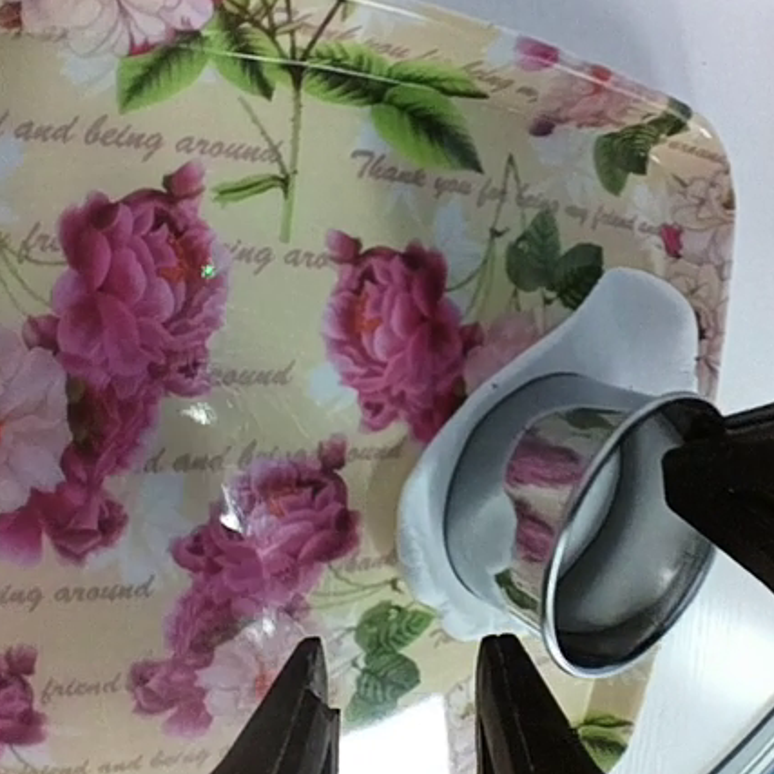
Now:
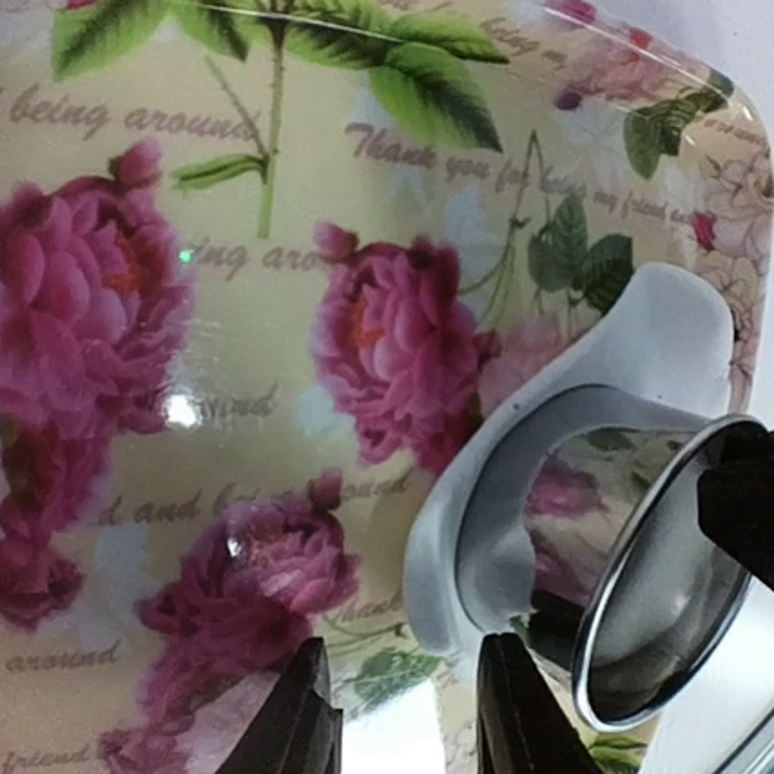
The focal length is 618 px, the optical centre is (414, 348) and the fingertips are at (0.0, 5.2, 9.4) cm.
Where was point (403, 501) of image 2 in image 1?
[398, 465]
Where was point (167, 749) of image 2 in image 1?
[188, 683]
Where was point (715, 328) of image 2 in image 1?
[678, 326]
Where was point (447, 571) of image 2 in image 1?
[437, 529]
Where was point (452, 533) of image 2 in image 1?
[440, 496]
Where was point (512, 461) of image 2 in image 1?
[492, 435]
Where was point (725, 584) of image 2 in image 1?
[699, 557]
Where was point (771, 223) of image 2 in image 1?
[732, 233]
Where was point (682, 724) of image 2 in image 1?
[673, 714]
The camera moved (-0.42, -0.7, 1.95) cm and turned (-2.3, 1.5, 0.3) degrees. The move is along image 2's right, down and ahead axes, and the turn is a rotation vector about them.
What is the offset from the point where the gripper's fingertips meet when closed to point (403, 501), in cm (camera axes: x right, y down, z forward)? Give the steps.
In image 1: (398, 465)
Lens distortion: small
Corrected for the turn = (398, 465) rotated by (2.3, -1.5, -0.3) degrees = (383, 440)
Shift in y = 440 - 501 = -61 px
Pixels from centre = 440 - 348 = 92 px
Depth = (focal length × move down - pixels from centre × move ahead) / shift = (618 × (-0.7) - 92 × 1.95) / (-61) = (-432.6 - 179.4) / (-61) = -612 / (-61) = 10.0 cm
Right of the camera = (x - centre x) × depth / focal length = (403 - 414) × 10.0 / 618 = -0.2 cm
Down from the camera = (y - centre y) × depth / focal length = (501 - 348) × 10.0 / 618 = 2.5 cm
From the fingertips = (right, down, depth) - fingertips = (-0.2, 2.5, 10.0) - (0.0, 5.2, 9.4) = (-0.2, -2.7, 0.6) cm
Is that point where the fingertips would close? no
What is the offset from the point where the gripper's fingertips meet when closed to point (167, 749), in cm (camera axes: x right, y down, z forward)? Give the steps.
In image 1: (188, 683)
Lens distortion: too large to triangulate
Estimated depth ≈ 8.4 cm
Right of the camera ≈ -4.2 cm
Down from the camera ≈ 6.8 cm
From the fingertips = (right, down, depth) - fingertips = (-4.2, 6.8, 8.4) - (0.0, 5.2, 9.4) = (-4.2, 1.6, -1.0) cm
Is that point where the fingertips would close? maybe
